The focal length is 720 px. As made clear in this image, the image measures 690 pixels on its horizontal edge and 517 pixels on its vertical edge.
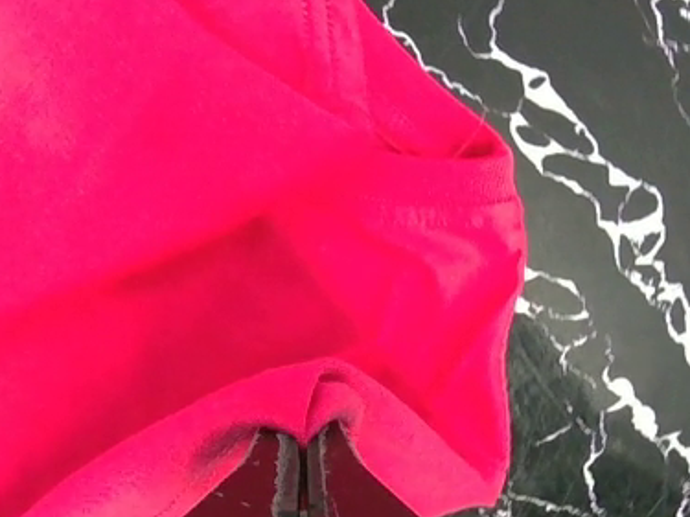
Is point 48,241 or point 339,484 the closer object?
point 339,484

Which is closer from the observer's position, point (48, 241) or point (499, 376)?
point (48, 241)

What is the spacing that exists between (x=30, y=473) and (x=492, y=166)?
198 mm

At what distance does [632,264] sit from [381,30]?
131mm

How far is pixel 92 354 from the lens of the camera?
253 millimetres

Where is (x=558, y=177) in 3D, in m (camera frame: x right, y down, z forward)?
(0.081, -0.030, 0.282)

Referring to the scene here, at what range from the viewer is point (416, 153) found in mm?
261

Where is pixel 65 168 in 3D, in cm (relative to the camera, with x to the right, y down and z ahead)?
(-9.6, -3.1, 24.7)

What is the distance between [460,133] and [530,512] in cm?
15.1

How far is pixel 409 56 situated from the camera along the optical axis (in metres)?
0.27

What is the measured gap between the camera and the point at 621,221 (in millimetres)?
285

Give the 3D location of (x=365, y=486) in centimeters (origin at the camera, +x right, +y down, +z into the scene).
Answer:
(0.3, 3.2, 9.8)

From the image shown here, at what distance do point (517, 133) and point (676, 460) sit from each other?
14.7 centimetres

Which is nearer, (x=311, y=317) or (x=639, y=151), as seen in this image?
(x=311, y=317)

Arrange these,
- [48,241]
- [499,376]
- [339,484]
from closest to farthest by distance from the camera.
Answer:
[339,484], [48,241], [499,376]

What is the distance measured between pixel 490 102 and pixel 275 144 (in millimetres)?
86

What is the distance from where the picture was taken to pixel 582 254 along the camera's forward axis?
284 mm

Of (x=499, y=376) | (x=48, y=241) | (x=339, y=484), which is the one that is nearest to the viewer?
(x=339, y=484)

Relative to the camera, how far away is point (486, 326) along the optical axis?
0.868 ft

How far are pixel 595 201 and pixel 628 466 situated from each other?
10.7 cm

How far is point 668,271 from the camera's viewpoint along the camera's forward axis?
0.29 metres

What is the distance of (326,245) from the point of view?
0.853ft

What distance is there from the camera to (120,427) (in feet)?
0.83
